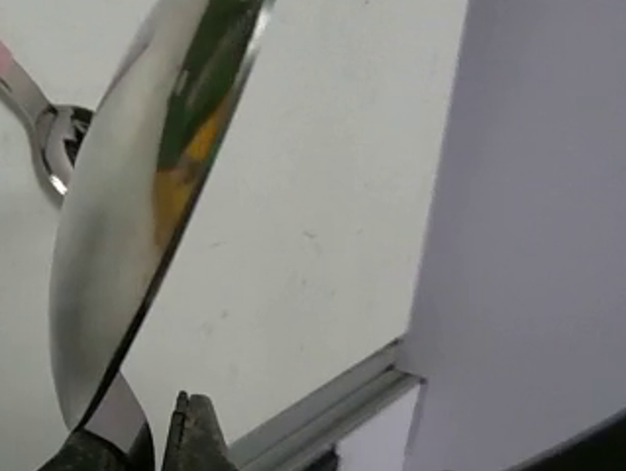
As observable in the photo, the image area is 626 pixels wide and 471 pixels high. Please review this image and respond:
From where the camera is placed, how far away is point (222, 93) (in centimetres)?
10.3

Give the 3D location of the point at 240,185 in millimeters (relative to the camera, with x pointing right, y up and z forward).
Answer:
(-45, 30, 471)

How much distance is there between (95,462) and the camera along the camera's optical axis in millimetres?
98

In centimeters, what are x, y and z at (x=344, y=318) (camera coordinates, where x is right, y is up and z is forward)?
(2.5, -7.1, 66.2)

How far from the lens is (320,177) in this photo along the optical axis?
56.2cm

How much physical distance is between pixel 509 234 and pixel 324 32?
0.35 meters

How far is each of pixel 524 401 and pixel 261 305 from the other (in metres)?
0.39

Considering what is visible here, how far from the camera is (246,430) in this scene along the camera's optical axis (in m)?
0.56

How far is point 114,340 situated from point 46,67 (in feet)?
0.79

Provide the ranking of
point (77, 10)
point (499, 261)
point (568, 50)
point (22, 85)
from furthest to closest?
point (499, 261)
point (568, 50)
point (77, 10)
point (22, 85)

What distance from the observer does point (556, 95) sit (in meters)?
0.75

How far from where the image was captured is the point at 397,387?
0.82 meters

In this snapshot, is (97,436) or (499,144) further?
(499,144)

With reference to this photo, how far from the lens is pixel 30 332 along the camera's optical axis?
0.34 meters

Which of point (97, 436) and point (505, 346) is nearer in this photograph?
point (97, 436)

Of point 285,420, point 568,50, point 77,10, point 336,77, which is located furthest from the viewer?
point 568,50

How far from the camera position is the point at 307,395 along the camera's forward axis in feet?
2.08

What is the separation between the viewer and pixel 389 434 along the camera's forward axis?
82.0cm

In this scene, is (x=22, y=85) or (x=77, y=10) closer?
(x=22, y=85)

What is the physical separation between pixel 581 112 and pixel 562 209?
8.6 cm

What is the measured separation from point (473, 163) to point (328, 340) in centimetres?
25.7

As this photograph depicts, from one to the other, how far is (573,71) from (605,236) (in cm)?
14.9

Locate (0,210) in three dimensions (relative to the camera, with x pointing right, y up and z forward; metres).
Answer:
(-0.131, 0.011, 0.312)
